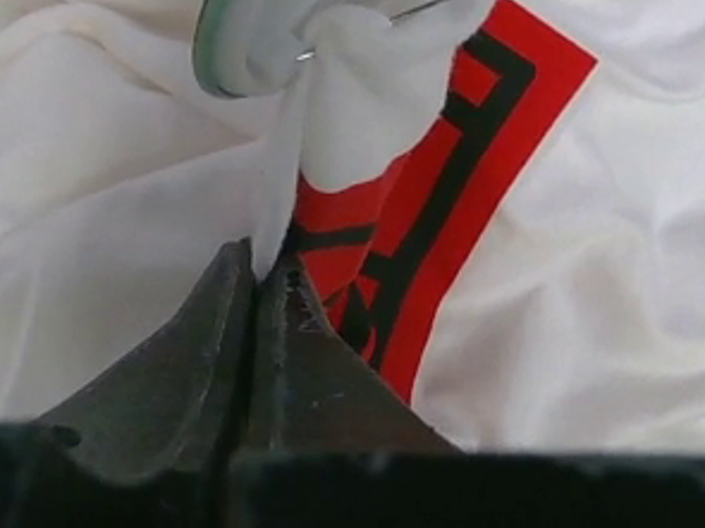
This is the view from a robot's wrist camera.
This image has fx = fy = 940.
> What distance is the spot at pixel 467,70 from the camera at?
~233 millimeters
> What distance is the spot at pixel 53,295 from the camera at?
~149 millimeters
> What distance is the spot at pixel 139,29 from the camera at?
~173 millimeters
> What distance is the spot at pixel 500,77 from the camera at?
~232 millimeters
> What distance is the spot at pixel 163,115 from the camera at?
~170 millimeters
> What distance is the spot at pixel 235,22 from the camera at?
~96 millimeters
